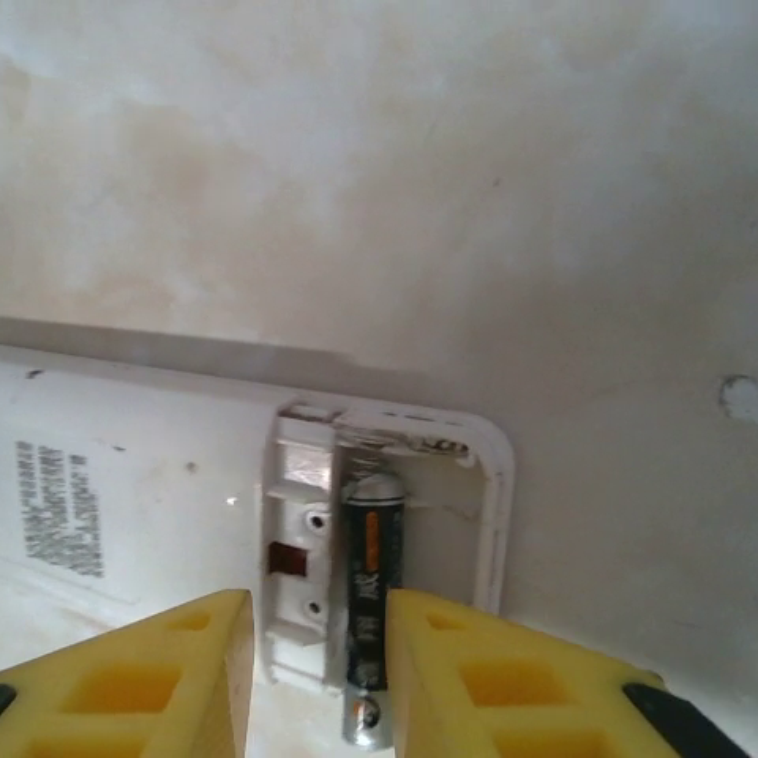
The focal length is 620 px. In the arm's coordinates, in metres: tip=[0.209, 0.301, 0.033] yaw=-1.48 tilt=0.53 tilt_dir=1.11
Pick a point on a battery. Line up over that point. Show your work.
Battery: pixel (373, 496)
Spot straight below the gripper: (347, 589)
Error right in the image ≈ 0.003 m
Error up in the image ≈ 0.016 m
Image right, in the arm's axes = (cos(yaw), sin(yaw)) = (cos(-1.48), sin(-1.48)) = (0.091, -0.996)
Image up, in the arm's axes = (-sin(yaw), cos(yaw)) = (0.996, 0.091)
Move = error right · image right + error up · image up = 0.003 · (0.091, -0.996) + 0.016 · (0.996, 0.091) = (0.016, -0.002) m
Goal = tip + move = (0.209, 0.301) + (0.016, -0.002) = (0.225, 0.299) m
Length of the move = √(0.016² + (-0.002)²) = 0.016 m
Lined up before the move (within 0.02 m)? 0.016 < 0.02, so yes
